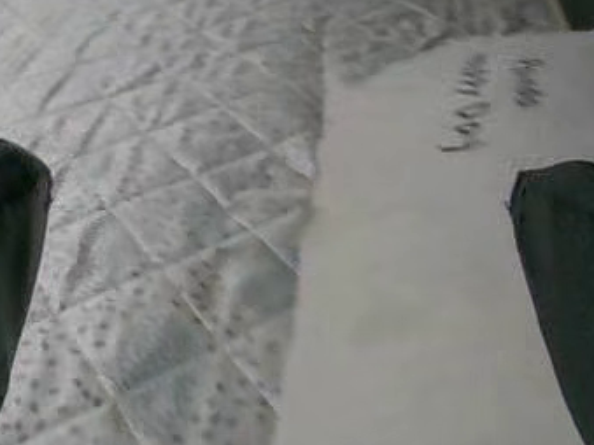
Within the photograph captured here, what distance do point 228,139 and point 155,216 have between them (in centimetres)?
14.5

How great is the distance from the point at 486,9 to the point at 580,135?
599 mm

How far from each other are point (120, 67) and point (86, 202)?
0.884 feet

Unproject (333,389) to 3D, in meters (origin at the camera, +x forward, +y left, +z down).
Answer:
(0.432, -0.020, 0.096)

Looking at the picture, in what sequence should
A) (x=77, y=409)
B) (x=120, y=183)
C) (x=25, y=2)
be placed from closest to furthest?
(x=77, y=409)
(x=120, y=183)
(x=25, y=2)

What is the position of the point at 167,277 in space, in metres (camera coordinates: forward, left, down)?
(0.639, 0.117, 0.049)

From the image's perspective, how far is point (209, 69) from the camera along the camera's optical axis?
0.904 m

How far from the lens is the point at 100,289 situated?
62.2 cm

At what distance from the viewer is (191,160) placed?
764mm

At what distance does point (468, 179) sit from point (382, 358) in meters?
0.143

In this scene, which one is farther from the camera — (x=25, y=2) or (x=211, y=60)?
(x=25, y=2)

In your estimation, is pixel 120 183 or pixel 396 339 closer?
pixel 396 339

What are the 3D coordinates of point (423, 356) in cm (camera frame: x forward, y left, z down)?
(41.0, -6.8, 7.2)

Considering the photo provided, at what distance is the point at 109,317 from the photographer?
0.602 meters

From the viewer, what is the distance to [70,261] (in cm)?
64.5

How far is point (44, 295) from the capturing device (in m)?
0.615

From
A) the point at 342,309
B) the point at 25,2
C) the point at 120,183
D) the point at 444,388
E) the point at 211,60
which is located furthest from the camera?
the point at 25,2

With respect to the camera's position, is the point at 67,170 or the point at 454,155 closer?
the point at 454,155

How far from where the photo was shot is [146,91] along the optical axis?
0.862 metres

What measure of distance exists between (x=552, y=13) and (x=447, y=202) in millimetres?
655

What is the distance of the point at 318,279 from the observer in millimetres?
515

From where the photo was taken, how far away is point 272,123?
0.818 meters
